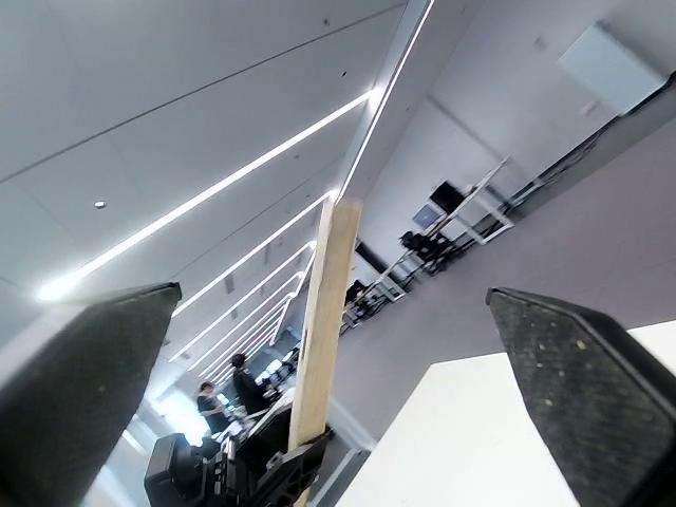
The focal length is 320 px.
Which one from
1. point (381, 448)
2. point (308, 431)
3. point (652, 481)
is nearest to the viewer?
point (652, 481)

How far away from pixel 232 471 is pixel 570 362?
0.231 metres

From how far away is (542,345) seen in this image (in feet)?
0.230

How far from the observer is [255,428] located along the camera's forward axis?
256 millimetres

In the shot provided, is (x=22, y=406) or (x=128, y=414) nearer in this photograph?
(x=22, y=406)

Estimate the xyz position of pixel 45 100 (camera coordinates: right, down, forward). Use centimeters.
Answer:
(-140.1, -82.4, 152.0)

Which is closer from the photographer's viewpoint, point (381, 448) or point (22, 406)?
point (22, 406)

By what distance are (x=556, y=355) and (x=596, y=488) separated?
0.023 meters

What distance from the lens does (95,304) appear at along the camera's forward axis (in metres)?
0.064

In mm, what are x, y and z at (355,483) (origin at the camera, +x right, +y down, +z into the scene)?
(38, 435, 660)

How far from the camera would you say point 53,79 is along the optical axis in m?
1.480

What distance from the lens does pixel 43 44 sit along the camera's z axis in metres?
1.360

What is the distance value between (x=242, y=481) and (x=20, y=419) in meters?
0.214

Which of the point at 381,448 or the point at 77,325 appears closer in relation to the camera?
the point at 77,325

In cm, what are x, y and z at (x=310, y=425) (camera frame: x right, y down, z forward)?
(-1.9, 10.6, 22.2)

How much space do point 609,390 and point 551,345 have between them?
0.015m

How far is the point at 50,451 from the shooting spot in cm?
5.3

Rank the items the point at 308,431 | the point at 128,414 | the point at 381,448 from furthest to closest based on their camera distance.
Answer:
the point at 381,448
the point at 308,431
the point at 128,414

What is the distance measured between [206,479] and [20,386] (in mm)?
220

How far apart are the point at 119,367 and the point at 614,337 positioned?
0.096 m

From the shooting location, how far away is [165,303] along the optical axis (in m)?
0.087

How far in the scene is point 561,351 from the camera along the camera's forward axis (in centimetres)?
6.5

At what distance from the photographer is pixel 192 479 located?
22.3 centimetres
